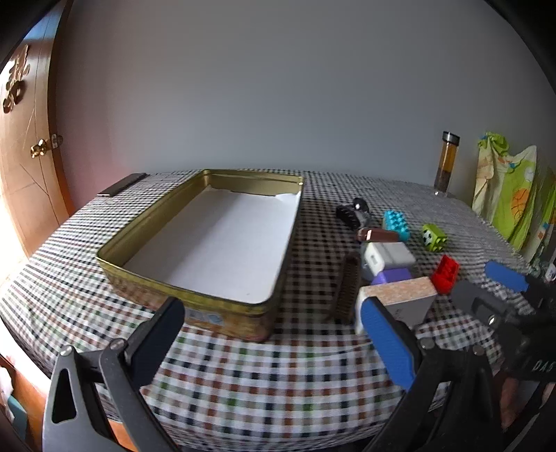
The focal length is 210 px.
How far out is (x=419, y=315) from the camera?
15.6cm

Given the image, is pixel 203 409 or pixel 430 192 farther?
pixel 430 192

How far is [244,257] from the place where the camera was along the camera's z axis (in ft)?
0.81

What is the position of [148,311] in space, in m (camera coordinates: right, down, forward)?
(-0.124, 0.074, 0.177)

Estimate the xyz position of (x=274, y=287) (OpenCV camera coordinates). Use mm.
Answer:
(1, 35, 147)

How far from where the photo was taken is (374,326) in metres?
0.09

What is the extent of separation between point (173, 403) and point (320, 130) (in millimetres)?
618

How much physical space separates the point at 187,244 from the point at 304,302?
16.5cm

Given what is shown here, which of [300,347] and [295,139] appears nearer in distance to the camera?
[300,347]

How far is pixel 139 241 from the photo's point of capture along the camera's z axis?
243 millimetres

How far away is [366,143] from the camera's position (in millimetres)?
527

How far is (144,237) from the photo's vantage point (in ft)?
0.82

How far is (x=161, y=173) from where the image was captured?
0.56 m

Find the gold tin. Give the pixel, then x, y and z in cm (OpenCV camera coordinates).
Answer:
(146,236), at (-17.2, -0.1, 25.3)

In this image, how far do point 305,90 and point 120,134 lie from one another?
59.4 centimetres

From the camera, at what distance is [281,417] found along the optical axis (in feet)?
0.35

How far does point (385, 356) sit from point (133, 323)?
0.21m

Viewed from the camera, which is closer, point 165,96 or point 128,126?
point 165,96
